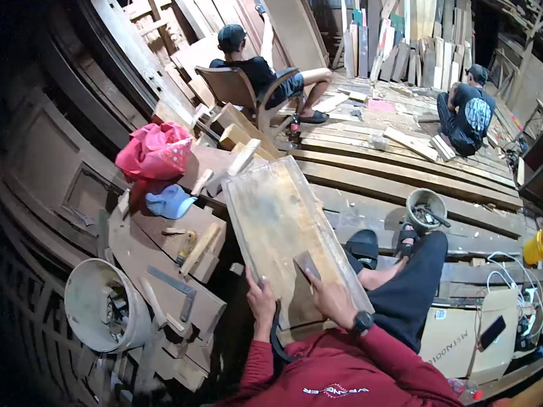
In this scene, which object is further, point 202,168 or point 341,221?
point 341,221

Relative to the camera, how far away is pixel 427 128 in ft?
5.566

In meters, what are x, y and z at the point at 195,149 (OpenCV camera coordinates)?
(-0.399, -0.274, 0.998)

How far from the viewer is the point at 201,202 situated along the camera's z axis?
2.652ft

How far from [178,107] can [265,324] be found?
1.258 meters

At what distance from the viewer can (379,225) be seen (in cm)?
128.9

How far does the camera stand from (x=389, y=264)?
713 millimetres

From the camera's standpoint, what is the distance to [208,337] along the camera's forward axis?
681 millimetres

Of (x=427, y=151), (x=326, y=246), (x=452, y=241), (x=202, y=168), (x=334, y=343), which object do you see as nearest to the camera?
(x=334, y=343)

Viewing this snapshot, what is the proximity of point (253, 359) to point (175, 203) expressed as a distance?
0.623 m

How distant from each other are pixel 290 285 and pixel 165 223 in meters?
0.535

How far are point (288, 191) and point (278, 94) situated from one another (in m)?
1.113

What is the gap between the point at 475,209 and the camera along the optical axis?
1.061 m

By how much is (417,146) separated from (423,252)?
52.27 inches

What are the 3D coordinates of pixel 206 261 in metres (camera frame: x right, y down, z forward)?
(-0.211, 0.183, 0.623)

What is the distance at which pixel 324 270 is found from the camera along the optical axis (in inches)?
21.60

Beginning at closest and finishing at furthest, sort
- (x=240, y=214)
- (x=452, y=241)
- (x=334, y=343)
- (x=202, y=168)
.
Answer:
(x=334, y=343) < (x=240, y=214) < (x=202, y=168) < (x=452, y=241)

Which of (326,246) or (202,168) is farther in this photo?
(202,168)

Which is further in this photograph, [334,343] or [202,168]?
[202,168]

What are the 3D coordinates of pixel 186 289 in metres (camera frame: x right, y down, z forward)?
(-0.282, 0.274, 0.595)

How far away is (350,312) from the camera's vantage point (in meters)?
0.397

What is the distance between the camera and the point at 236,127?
1183mm

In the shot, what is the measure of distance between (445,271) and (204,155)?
1.218 m
